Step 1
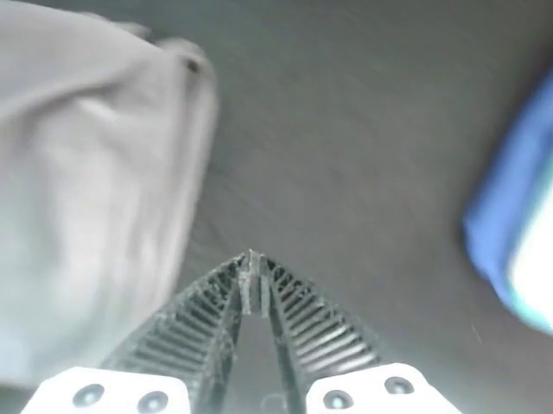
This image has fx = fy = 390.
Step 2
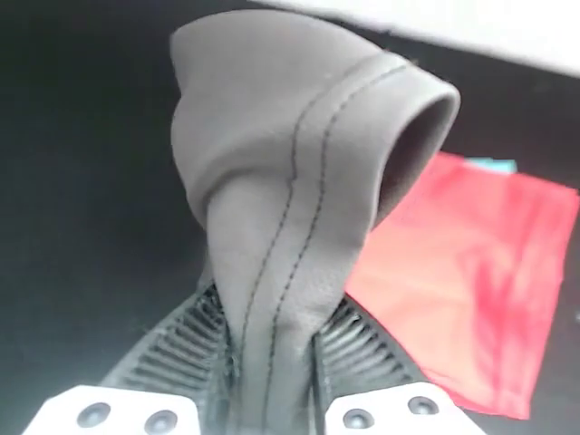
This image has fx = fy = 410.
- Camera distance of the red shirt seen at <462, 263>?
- I'd estimate 12.4 inches.
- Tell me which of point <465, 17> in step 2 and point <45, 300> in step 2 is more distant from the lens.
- It would be point <465, 17> in step 2.
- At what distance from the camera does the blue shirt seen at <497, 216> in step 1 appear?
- About 7.6 inches.
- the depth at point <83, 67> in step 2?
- It's about 12.1 inches away.
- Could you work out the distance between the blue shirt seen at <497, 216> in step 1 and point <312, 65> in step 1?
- Around 4.7 inches, point to point.
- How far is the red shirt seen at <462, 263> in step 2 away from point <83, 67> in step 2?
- I'd say 12.7 inches.
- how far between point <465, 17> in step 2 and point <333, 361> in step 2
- It's about 14.6 inches.
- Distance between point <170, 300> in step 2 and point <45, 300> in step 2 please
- 3.2 inches
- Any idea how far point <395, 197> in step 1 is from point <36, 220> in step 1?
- I'd say 6.8 inches.
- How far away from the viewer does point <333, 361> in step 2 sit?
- About 4.3 inches.
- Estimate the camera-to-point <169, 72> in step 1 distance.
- It's about 7.5 inches away.
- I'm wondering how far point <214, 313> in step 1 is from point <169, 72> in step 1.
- About 5.3 inches apart.
